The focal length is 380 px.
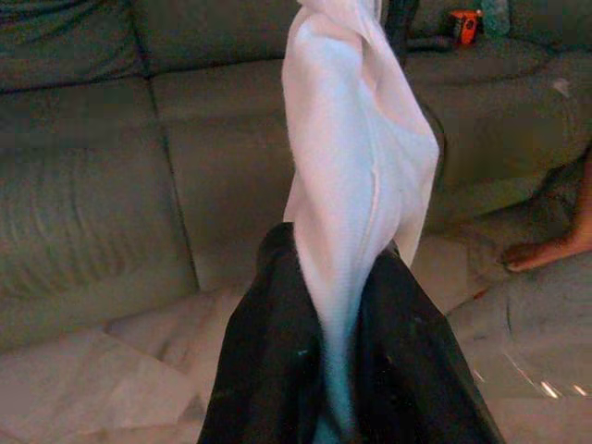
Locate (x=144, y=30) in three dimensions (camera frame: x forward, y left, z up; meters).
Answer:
(0.889, 0.366, 0.464)

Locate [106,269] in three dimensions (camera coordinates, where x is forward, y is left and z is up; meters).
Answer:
(0.599, 0.306, -0.074)

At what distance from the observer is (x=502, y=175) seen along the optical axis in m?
0.875

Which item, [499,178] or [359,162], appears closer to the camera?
[359,162]

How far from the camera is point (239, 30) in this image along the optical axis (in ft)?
3.017

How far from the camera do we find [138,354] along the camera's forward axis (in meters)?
0.810

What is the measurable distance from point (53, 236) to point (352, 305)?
23.47 inches

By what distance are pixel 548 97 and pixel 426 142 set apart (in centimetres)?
97.3

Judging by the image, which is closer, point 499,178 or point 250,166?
point 250,166

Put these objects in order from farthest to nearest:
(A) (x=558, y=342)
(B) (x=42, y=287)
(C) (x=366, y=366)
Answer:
(B) (x=42, y=287), (A) (x=558, y=342), (C) (x=366, y=366)

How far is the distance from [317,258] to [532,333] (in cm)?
30.0

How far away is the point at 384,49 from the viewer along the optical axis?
0.092m

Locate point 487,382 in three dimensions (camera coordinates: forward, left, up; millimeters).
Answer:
(328, -169, -141)

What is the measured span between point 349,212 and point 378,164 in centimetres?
1.3

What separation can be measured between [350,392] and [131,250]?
1.961 feet

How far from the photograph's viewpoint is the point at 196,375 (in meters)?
0.788

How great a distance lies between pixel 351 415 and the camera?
0.063 m

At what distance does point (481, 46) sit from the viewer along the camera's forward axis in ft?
3.576

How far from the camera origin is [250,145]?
65.1 centimetres

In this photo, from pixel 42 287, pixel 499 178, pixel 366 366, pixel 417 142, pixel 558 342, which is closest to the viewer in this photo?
pixel 366 366

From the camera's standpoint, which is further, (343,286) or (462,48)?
(462,48)

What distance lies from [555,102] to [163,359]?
1067 millimetres

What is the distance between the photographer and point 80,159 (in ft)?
1.940
